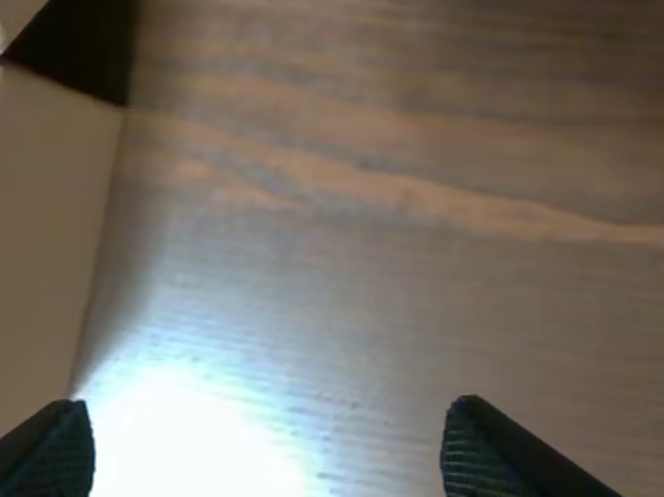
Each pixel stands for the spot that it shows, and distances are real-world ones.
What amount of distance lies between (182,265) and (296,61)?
97mm

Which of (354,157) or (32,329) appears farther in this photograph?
(354,157)

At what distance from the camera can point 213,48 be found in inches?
9.44

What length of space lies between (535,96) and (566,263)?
66 mm

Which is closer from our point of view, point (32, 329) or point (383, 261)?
point (32, 329)

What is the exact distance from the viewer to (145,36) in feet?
0.786

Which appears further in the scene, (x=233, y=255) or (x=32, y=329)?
(x=233, y=255)

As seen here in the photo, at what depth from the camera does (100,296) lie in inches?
9.92

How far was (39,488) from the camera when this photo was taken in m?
0.074

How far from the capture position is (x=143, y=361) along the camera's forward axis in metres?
0.255

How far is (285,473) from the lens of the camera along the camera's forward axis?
10.18 inches

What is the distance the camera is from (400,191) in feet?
0.804

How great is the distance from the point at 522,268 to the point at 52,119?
0.183 metres

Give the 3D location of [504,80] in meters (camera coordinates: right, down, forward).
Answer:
(0.066, -0.066, 0.240)

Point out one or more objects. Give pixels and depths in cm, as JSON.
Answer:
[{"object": "container", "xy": [12, 263], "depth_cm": 18.0}]

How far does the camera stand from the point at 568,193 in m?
0.244

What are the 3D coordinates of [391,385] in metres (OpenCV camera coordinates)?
(0.023, 0.056, 0.254)

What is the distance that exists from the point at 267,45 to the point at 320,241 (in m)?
0.083
